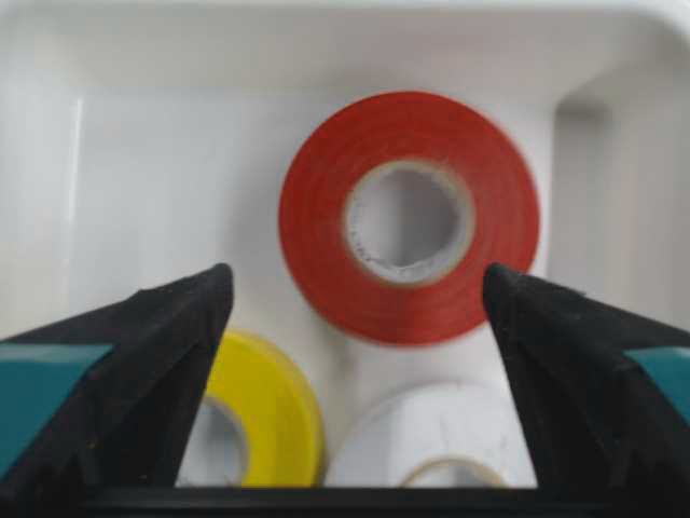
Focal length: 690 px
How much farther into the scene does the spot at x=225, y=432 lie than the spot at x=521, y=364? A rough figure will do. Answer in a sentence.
The difference in camera distance, the spot at x=225, y=432 minus the spot at x=521, y=364, is 8 centimeters.
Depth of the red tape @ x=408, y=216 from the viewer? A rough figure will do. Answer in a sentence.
In this image, the depth of the red tape @ x=408, y=216 is roughly 22 centimeters.
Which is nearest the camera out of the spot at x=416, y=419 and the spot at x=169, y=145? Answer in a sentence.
Comparing how far the spot at x=416, y=419 and the spot at x=169, y=145 are from the camera, the nearer is the spot at x=416, y=419.
